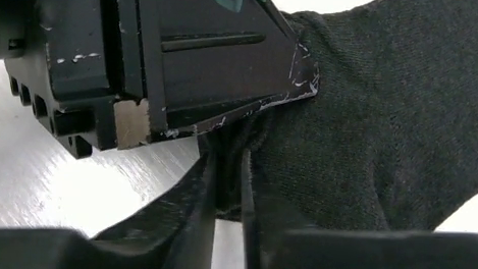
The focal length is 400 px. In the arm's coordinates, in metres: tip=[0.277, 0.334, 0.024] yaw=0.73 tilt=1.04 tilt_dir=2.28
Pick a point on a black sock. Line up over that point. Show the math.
Black sock: pixel (440, 95)
Going straight down, the gripper lands at: (229, 163)
Error right in the image ≈ 0.086 m
Error up in the image ≈ 0.027 m
Image right, in the arm's axes = (cos(yaw), sin(yaw)) = (cos(0.73), sin(0.73)) = (0.745, 0.667)
Image up, in the arm's axes = (-sin(yaw), cos(yaw)) = (-0.667, 0.745)
Move = error right * image right + error up * image up = 0.086 * (0.745, 0.667) + 0.027 * (-0.667, 0.745) = (0.046, 0.077) m
Goal = tip + move = (0.277, 0.334) + (0.046, 0.077) = (0.323, 0.411) m
Length of the move = sqrt(0.046^2 + 0.077^2) = 0.090 m
Lined up before the move (within 0.02 m)? 0.090 >= 0.02, so no
